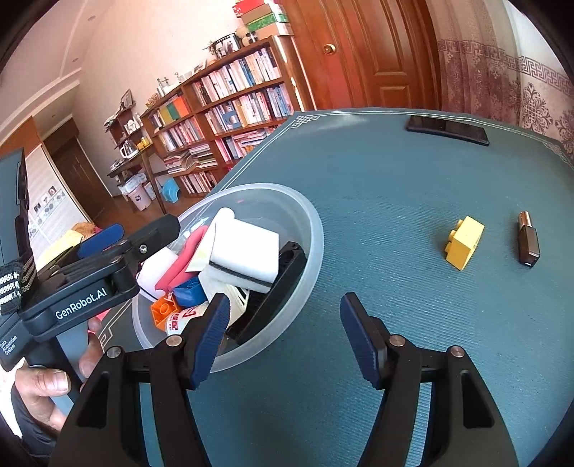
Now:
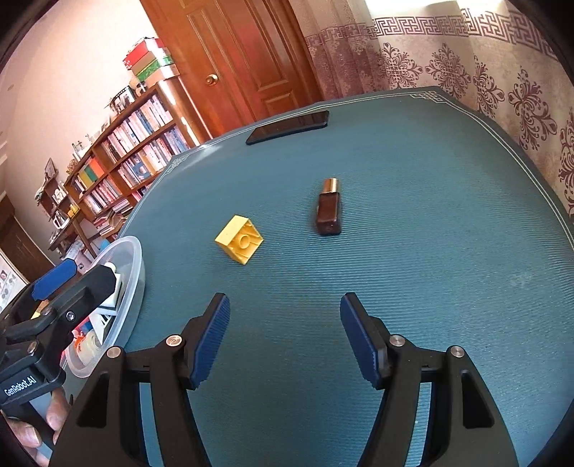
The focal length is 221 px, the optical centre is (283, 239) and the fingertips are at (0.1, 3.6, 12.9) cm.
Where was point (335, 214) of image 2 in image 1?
[537, 250]
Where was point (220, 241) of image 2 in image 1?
[461, 241]
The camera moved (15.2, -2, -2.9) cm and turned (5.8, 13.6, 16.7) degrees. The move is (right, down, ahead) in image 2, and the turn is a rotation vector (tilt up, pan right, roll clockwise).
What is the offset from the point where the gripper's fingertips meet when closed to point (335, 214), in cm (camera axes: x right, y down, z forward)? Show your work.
Same point in image 1: (537, 250)
Lens distortion: too large to triangulate
Depth: about 17.4 cm
Right of the camera: about 4.2 cm
Down from the camera: about -2.1 cm
Offset = (right, down, depth) - fingertips = (4.2, -2.1, 17.4) - (0.1, 3.6, 12.9) = (4.1, -5.7, 4.5) cm
If I closed now, would that point be between the fingertips? no
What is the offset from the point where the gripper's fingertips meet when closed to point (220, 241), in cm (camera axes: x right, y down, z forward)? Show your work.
Same point in image 1: (461, 241)
Lens distortion: too large to triangulate
Depth: about 18.6 cm
Right of the camera = (x - centre x) * depth / focal length = (220 - 283) * 18.6 / 221 = -5.3 cm
Down from the camera = (y - centre y) * depth / focal length = (241 - 239) * 18.6 / 221 = 0.2 cm
Offset = (right, down, depth) - fingertips = (-5.3, 0.2, 18.6) - (0.1, 3.6, 12.9) = (-5.4, -3.4, 5.7) cm
If I closed now, would that point be between the fingertips? no
